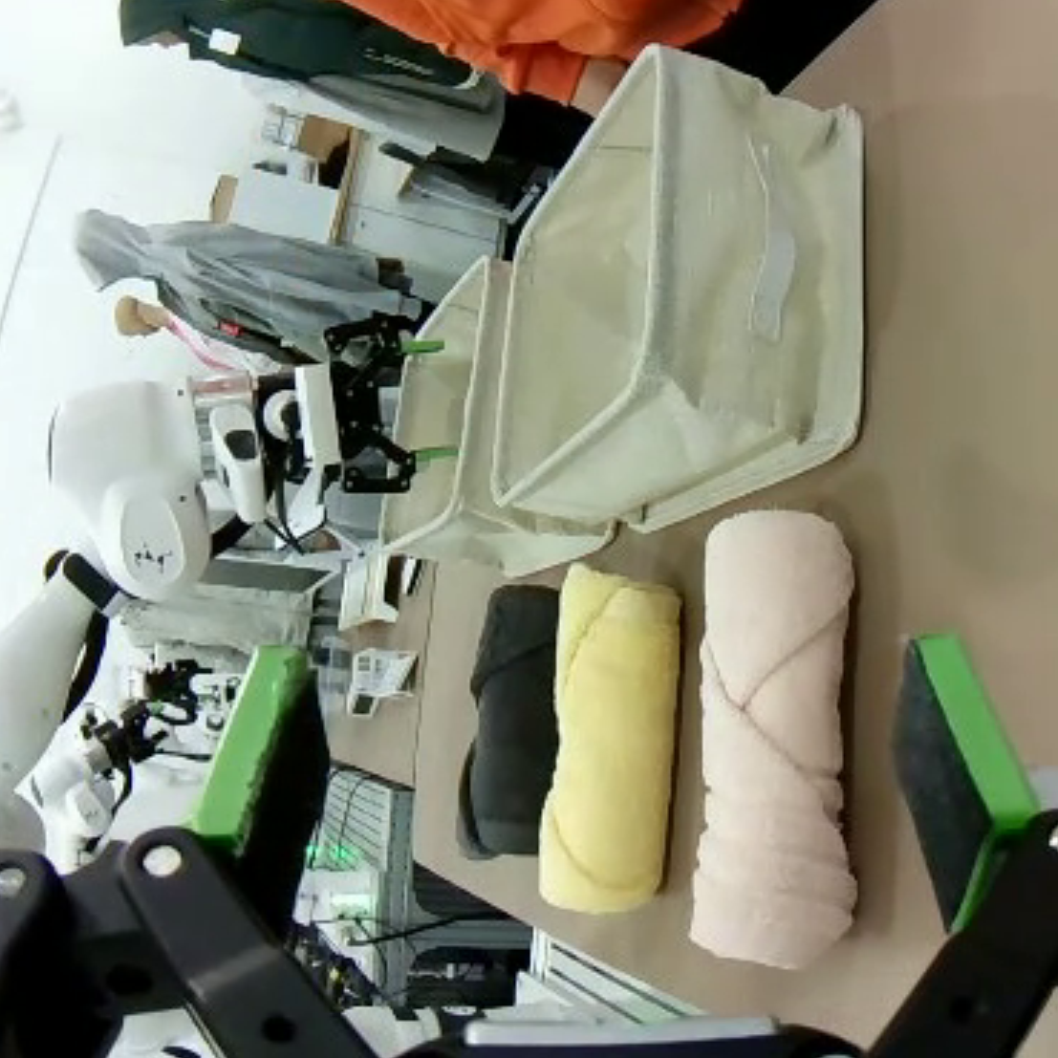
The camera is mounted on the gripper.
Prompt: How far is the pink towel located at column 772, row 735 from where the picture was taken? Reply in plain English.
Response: The camera is separated from the pink towel located at column 772, row 735 by 45.8 centimetres.

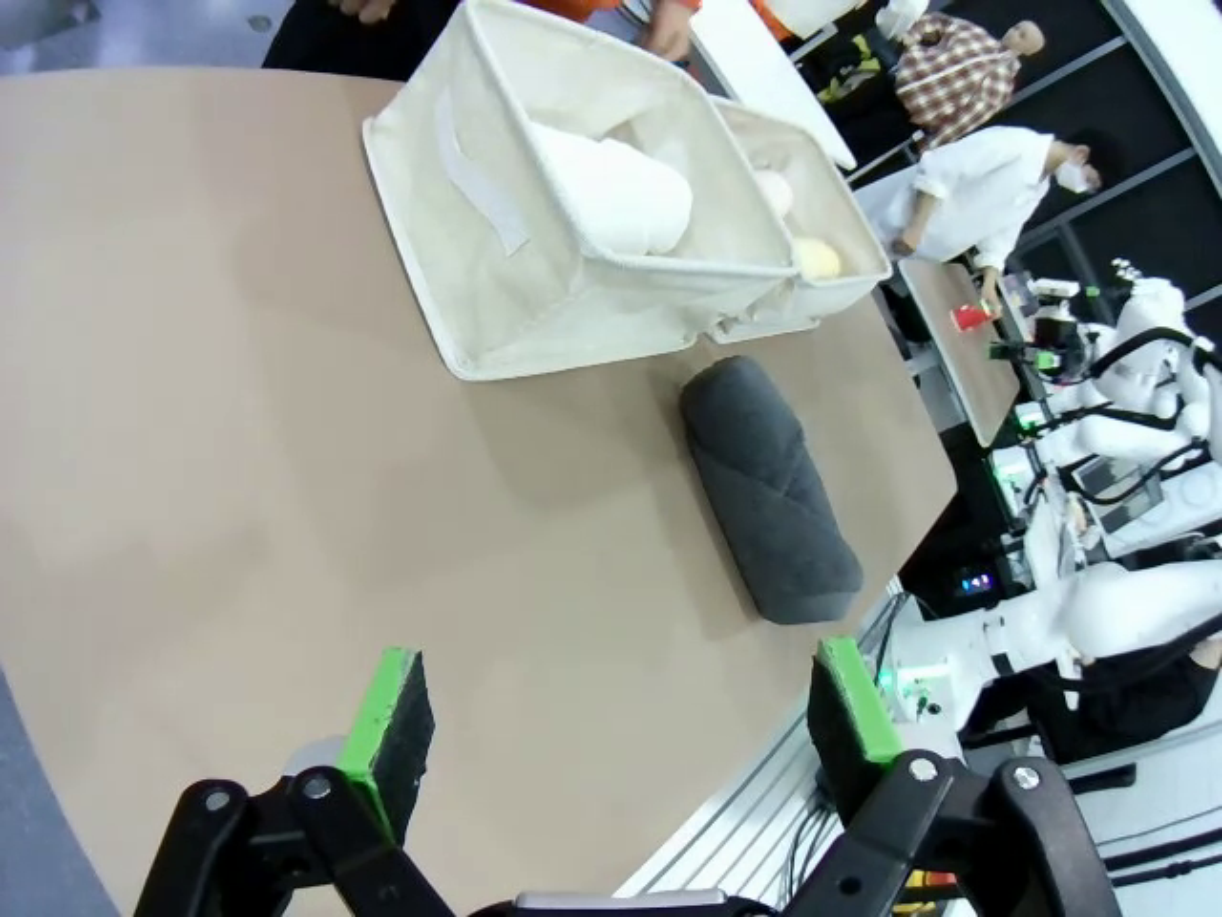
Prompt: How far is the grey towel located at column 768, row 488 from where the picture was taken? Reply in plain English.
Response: The camera is separated from the grey towel located at column 768, row 488 by 51.3 centimetres.

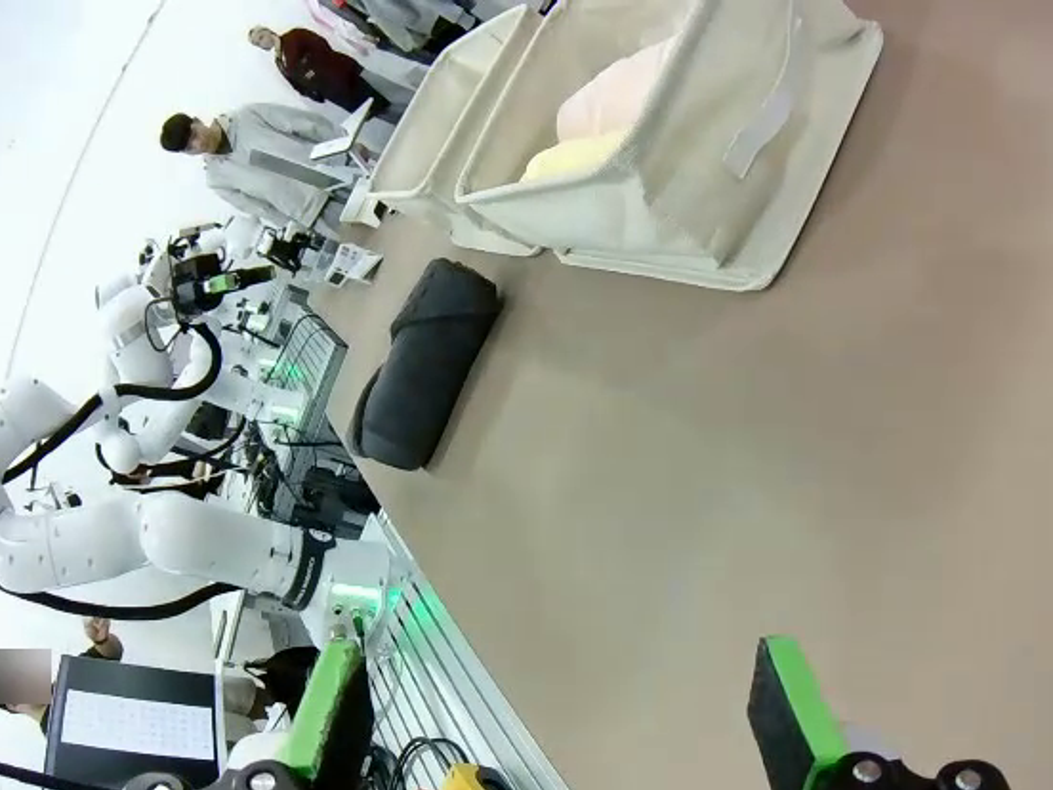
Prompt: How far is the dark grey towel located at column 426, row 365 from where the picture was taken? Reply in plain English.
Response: The camera is separated from the dark grey towel located at column 426, row 365 by 64.8 centimetres.

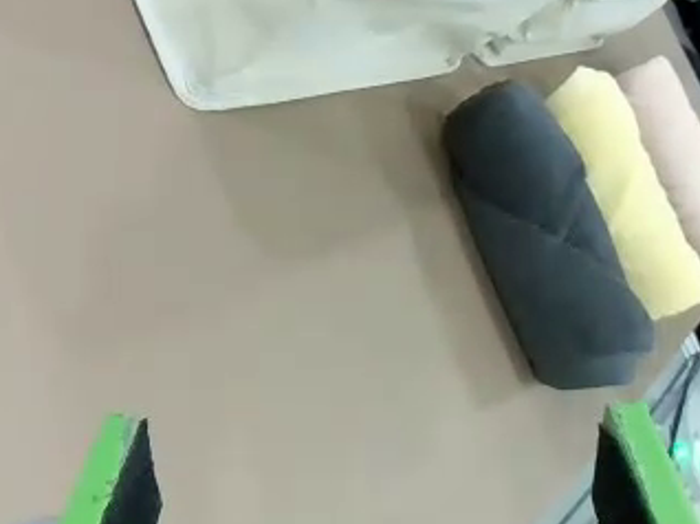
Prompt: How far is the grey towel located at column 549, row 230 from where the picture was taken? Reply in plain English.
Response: The camera is separated from the grey towel located at column 549, row 230 by 51.8 centimetres.

